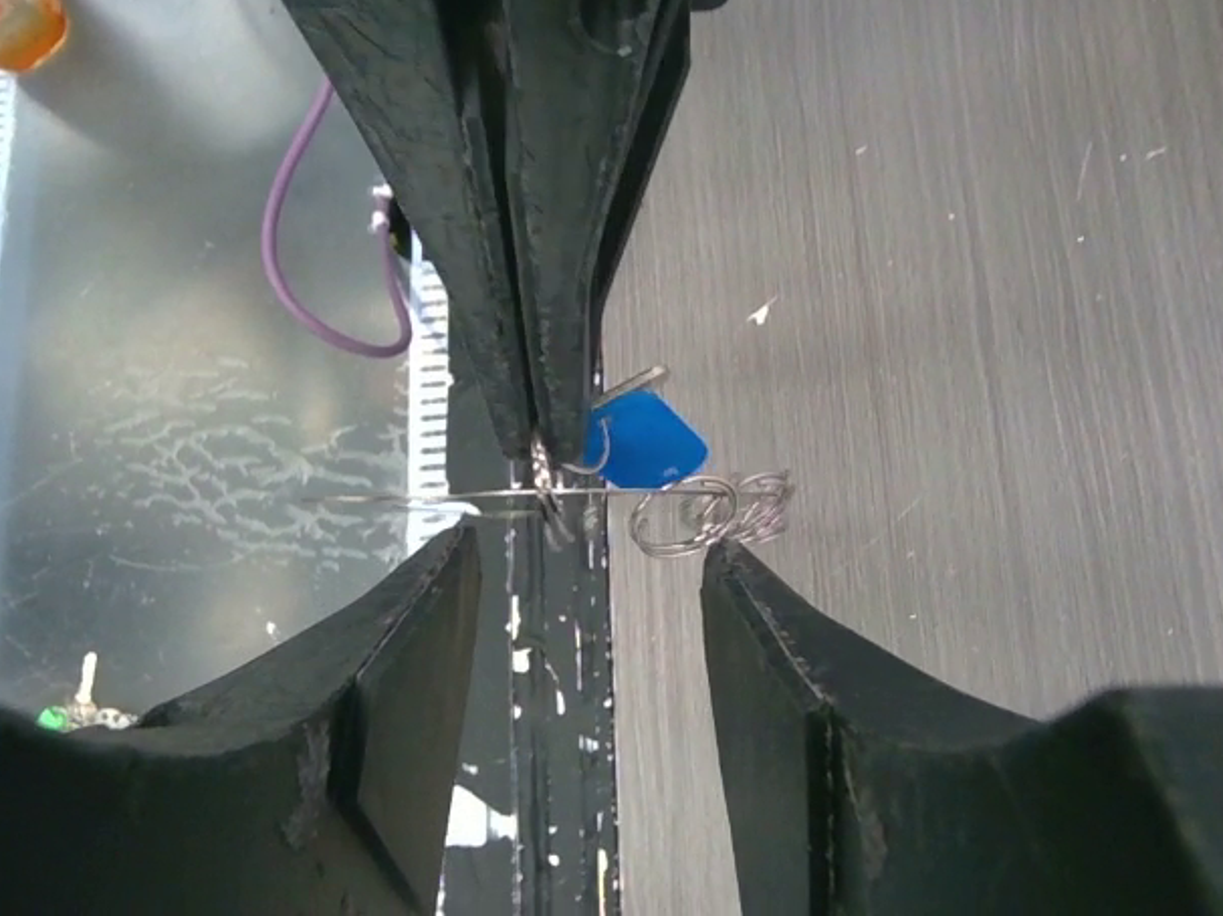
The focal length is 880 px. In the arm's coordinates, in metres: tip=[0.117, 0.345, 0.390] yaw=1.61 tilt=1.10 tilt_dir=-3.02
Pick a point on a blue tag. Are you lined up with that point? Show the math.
Blue tag: pixel (660, 450)
Spot straight below the gripper: (705, 609)
Gap right in the image ≈ 0.012 m (measured in the arm's xy plane; from this camera angle, the point appears left of the landing spot)
Gap up in the image ≈ 0.021 m
Image right, in the arm's axes = (cos(yaw), sin(yaw)) = (cos(1.61), sin(1.61)) = (-0.039, 0.999)
Image up, in the arm's axes = (-sin(yaw), cos(yaw)) = (-0.999, -0.039)
Move = gap right * image right + gap up * image up = 0.012 * (-0.039, 0.999) + 0.021 * (-0.999, -0.039) = (-0.021, 0.011) m
New position = tip + move = (0.117, 0.345) + (-0.021, 0.011) = (0.096, 0.356) m
Length of the move = sqrt((-0.021)^2 + 0.011^2) = 0.024 m
Lined up (within 0.02 m)? 0.024 >= 0.02, so no
